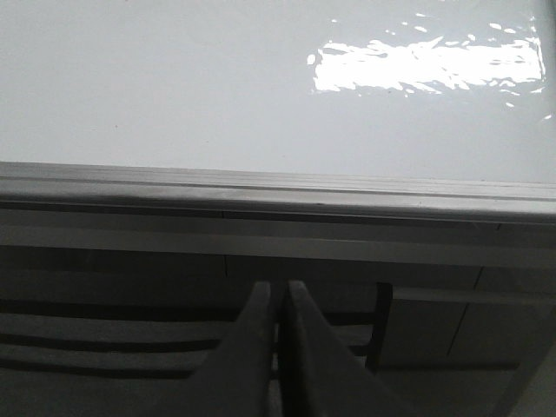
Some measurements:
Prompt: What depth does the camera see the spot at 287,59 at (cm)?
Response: 24.9 centimeters.

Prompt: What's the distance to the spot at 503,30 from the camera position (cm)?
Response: 24.8 centimeters.

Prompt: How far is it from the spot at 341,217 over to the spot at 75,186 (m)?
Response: 0.145 meters.

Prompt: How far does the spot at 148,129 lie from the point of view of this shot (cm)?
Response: 24.4 centimeters.

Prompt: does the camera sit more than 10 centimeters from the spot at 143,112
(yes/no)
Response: Yes.

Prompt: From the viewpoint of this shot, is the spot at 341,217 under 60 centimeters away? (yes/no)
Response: Yes.

